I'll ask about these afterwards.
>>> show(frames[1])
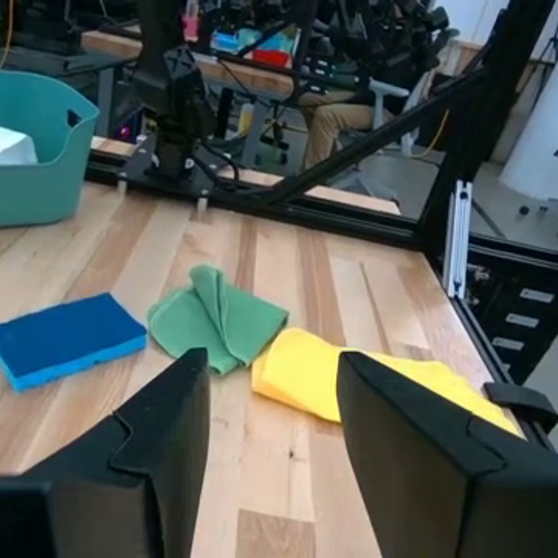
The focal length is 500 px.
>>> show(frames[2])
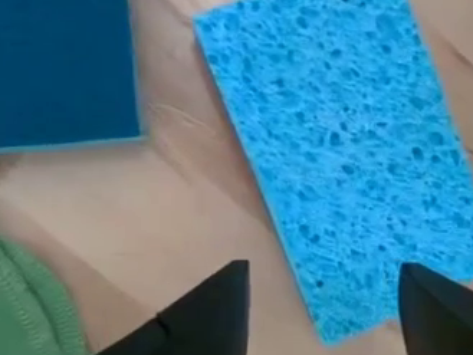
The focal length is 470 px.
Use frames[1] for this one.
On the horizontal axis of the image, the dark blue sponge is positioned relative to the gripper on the left.
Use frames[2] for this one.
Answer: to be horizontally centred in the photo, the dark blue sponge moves right.
